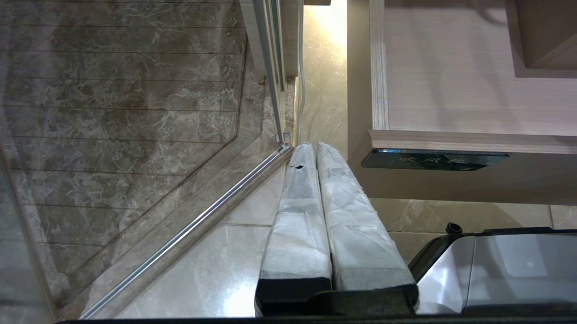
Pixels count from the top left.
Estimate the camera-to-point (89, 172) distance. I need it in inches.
25.7 inches
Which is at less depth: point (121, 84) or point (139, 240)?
point (139, 240)
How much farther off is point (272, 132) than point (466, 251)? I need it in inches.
10.3 inches
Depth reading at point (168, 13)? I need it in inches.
30.0 inches
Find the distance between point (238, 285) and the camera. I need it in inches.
23.8 inches
